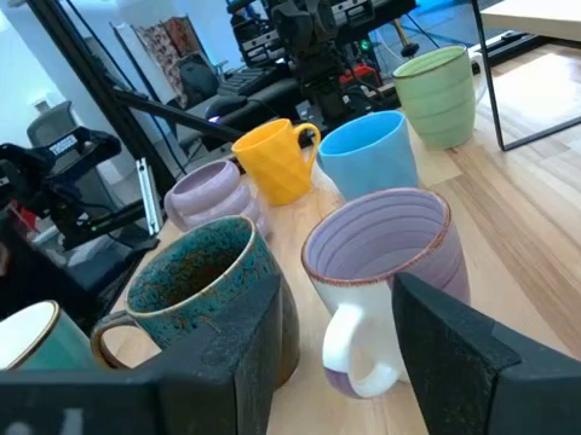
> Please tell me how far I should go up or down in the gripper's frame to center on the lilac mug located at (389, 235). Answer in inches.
1.7 in down
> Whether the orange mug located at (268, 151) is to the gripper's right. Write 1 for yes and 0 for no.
0
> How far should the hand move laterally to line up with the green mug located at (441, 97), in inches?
5.6 in to the right
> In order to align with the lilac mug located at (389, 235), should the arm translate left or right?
Right
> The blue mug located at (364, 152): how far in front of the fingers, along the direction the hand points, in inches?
9.9 in
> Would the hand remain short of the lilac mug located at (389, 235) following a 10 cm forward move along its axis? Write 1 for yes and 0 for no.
1
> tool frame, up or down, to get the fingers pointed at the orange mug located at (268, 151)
Down
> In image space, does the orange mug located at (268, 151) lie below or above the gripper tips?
Above
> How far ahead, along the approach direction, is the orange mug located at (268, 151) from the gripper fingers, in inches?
16.4 in
